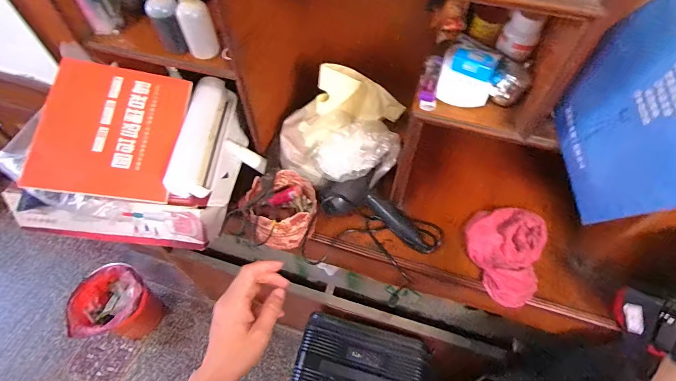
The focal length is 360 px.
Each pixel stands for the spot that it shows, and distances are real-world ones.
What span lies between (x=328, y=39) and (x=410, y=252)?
1.487 ft

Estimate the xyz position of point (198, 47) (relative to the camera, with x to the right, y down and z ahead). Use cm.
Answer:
(-22.3, -22.8, 57.9)

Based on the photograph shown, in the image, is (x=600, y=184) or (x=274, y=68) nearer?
(x=600, y=184)

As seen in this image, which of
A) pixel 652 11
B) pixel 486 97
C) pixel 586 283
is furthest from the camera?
pixel 586 283

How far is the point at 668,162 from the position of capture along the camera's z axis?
14.25 inches

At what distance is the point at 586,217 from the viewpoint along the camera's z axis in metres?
0.439

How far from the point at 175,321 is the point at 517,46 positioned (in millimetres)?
1583

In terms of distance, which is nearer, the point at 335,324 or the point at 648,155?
the point at 648,155

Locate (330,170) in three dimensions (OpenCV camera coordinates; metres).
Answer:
(-0.013, -0.037, 0.668)

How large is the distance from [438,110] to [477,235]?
0.972ft

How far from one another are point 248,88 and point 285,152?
0.135 m

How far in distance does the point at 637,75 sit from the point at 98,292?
64.78 inches

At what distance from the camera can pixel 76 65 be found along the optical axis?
0.616 meters

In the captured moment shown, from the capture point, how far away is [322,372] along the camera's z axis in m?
0.959

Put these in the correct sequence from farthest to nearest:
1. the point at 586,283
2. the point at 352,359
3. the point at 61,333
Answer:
the point at 61,333 → the point at 352,359 → the point at 586,283

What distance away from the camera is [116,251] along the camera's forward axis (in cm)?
172.6

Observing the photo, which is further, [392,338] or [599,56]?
[392,338]

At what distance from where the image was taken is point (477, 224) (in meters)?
0.710

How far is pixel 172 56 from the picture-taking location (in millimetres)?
606

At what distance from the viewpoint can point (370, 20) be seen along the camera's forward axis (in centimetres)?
73.5

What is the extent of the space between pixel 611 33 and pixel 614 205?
196mm

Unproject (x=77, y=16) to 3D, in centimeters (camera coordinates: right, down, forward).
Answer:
(-43.2, -28.8, 60.2)

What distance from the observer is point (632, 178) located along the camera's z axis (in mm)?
392
